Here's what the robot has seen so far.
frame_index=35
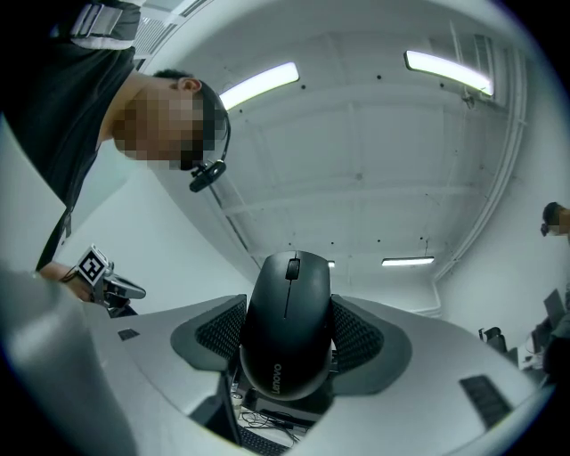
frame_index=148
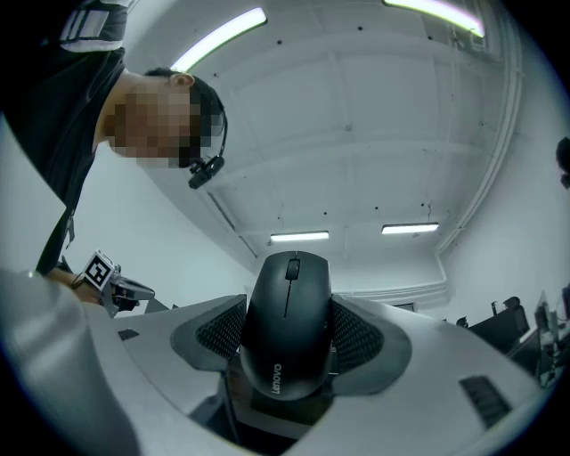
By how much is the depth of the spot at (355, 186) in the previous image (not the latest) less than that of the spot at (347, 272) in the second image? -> 1.16m
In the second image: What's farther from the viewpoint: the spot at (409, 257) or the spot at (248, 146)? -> The spot at (409, 257)
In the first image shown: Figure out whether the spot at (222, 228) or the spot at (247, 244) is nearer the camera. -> The spot at (222, 228)
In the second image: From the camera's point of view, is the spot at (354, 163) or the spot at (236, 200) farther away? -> The spot at (236, 200)
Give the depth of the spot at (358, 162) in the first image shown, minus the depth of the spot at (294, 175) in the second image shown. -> -0.48m
